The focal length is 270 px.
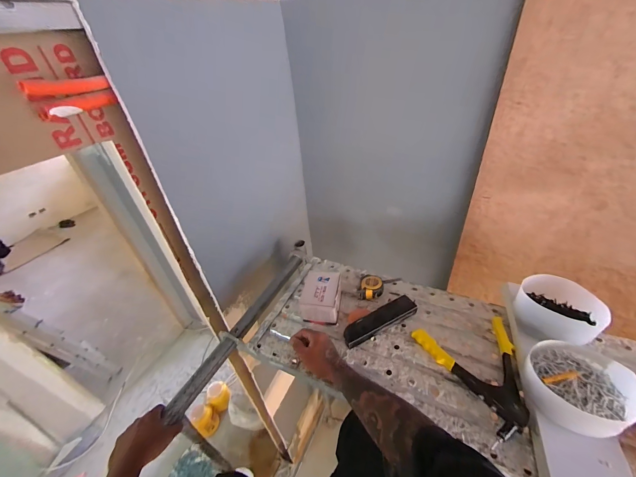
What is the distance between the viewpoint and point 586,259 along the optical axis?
0.770 metres

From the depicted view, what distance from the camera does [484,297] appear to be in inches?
39.37

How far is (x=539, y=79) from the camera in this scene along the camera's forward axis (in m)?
0.626

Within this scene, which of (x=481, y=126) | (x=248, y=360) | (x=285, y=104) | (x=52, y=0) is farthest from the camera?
(x=248, y=360)

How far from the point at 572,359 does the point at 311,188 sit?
932mm

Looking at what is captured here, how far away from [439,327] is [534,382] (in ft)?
0.711

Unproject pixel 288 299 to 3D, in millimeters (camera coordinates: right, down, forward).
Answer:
(-91, 183, 821)

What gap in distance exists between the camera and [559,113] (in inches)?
25.06

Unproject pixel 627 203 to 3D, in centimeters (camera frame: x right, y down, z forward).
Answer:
(76.0, -8.5, 66.6)

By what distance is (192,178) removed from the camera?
0.675 m

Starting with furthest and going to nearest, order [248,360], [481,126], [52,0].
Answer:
[248,360] → [481,126] → [52,0]

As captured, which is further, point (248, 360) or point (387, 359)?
point (248, 360)

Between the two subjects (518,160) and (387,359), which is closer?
(387,359)

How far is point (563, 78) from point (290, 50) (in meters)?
0.726

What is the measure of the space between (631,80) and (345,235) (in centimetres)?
86.7

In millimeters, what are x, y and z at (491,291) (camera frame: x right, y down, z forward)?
(624, 190, 976)

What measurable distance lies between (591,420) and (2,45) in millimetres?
1098

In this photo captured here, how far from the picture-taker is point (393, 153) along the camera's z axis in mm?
974

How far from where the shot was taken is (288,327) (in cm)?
74.5

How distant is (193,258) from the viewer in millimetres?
729

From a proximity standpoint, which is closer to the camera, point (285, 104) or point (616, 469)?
point (616, 469)

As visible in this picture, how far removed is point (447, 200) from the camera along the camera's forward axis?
3.091 feet

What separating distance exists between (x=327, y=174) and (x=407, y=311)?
618 millimetres
